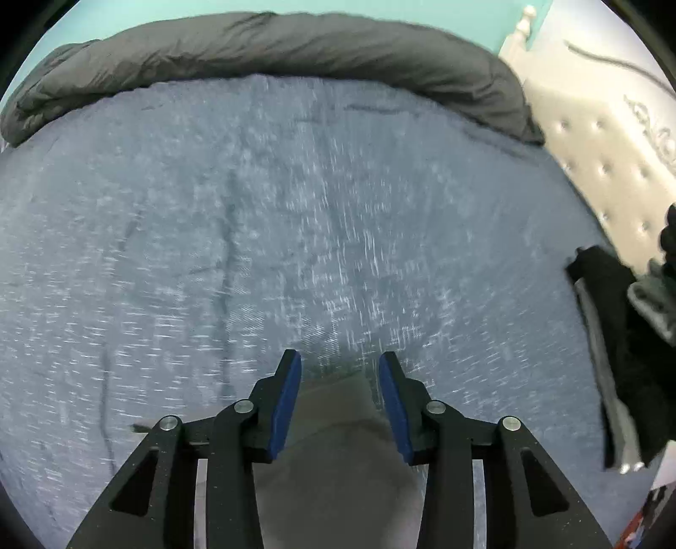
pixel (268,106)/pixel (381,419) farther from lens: pixel (268,106)
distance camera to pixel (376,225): 9.9 inches
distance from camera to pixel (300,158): 11.0 inches
